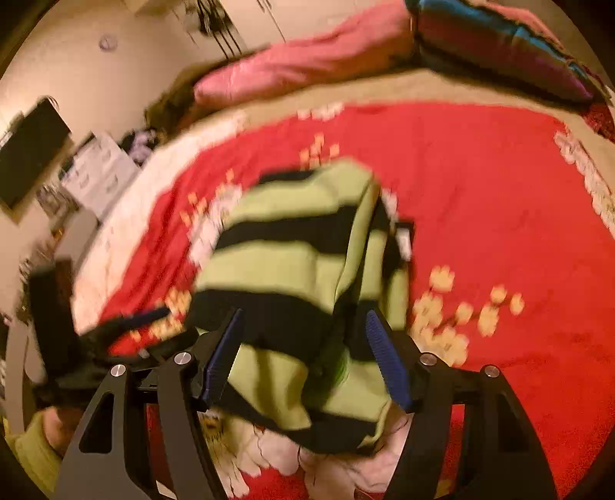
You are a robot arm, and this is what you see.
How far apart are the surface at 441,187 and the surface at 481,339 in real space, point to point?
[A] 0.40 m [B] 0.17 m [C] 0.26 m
B
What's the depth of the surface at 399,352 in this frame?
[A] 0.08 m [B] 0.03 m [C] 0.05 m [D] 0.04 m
A
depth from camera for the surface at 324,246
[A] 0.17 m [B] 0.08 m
A
